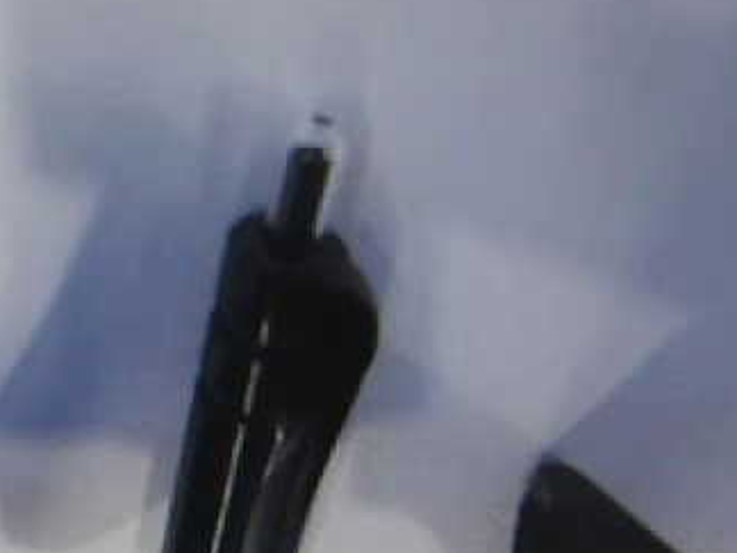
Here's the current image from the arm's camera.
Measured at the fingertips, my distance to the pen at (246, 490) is 1 centimetre.
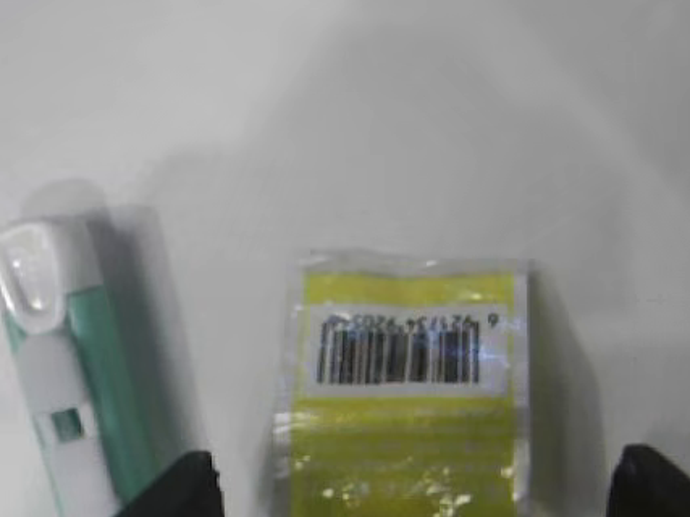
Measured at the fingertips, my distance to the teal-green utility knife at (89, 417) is 5 centimetres.
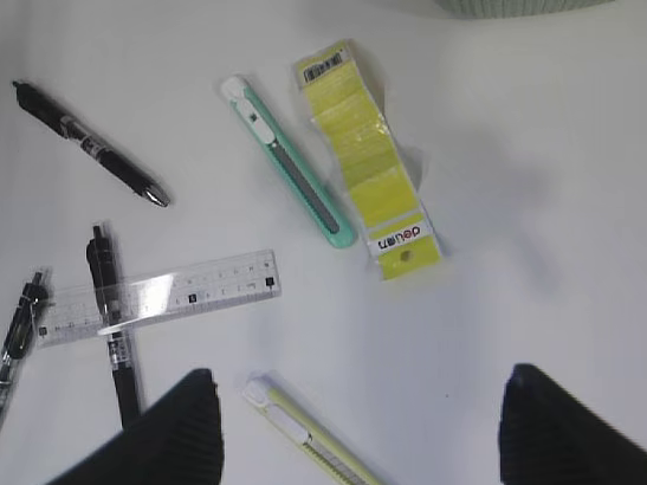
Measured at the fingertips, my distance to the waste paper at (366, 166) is 23 centimetres.
